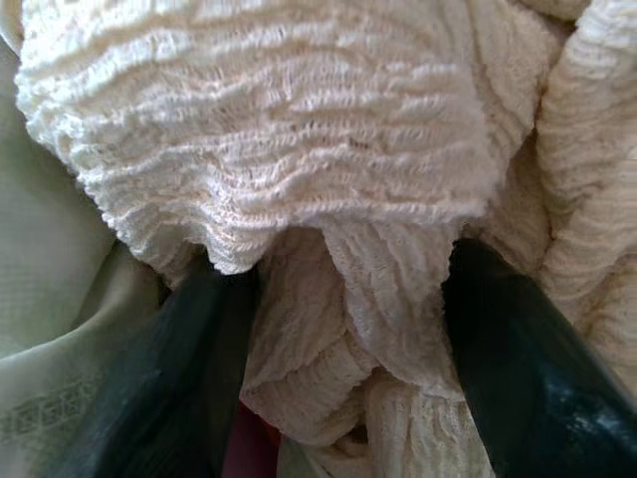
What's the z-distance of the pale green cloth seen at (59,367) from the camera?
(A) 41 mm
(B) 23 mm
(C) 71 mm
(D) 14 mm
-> (C)
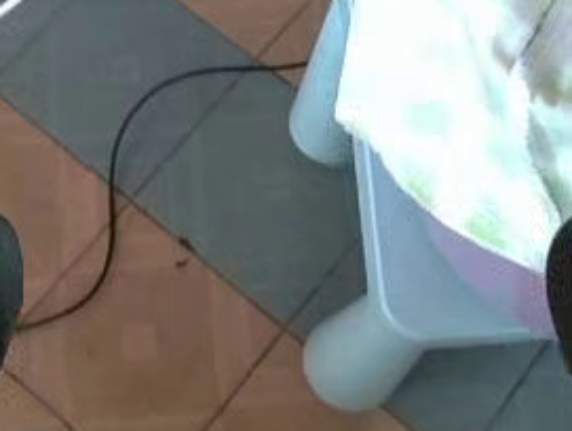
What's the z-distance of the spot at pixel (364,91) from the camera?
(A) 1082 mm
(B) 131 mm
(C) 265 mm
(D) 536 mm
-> (C)
